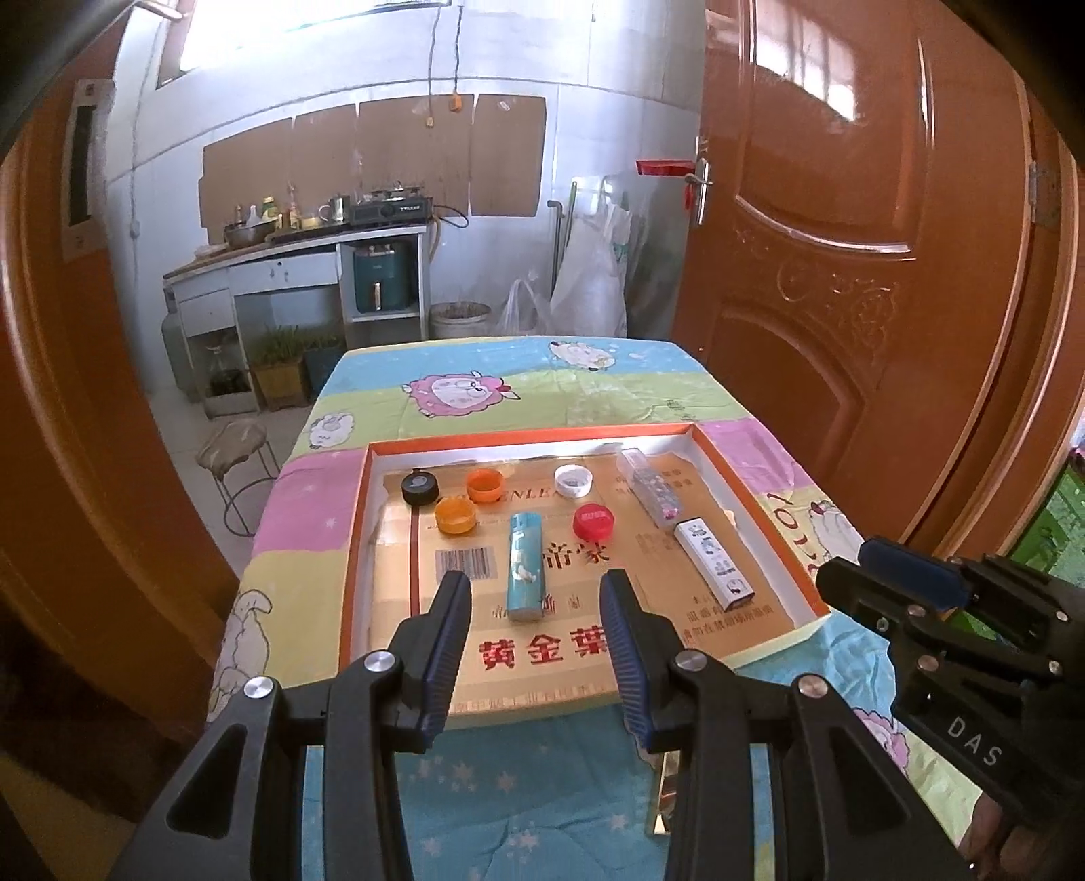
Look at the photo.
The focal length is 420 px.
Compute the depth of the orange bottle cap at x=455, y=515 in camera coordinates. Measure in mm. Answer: approx. 296 mm
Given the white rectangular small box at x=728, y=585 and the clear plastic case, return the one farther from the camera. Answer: the clear plastic case
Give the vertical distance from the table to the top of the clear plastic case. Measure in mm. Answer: approx. 24 mm
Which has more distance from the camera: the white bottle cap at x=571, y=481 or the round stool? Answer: the round stool
